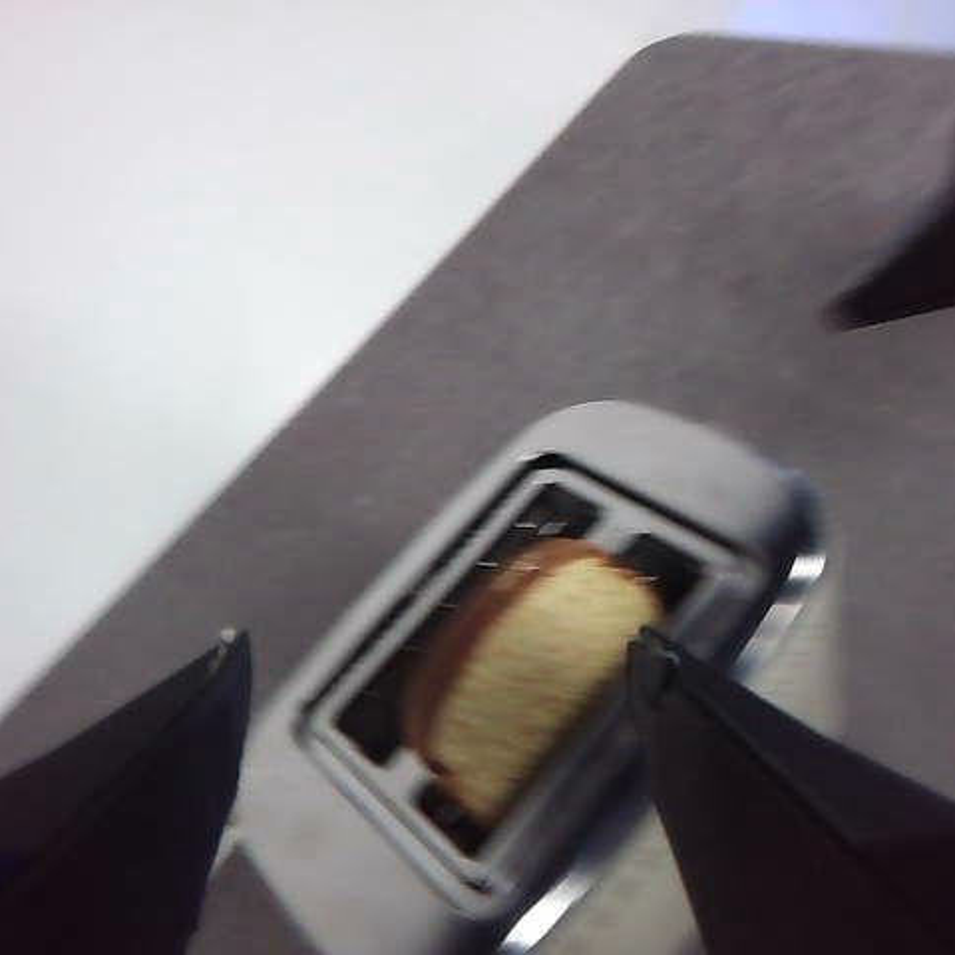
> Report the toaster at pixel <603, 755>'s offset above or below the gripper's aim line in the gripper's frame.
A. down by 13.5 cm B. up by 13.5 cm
A.
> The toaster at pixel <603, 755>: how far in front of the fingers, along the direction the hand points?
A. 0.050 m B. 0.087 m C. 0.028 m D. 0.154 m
D.
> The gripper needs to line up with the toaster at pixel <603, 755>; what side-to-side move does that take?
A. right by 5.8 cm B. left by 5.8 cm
A.
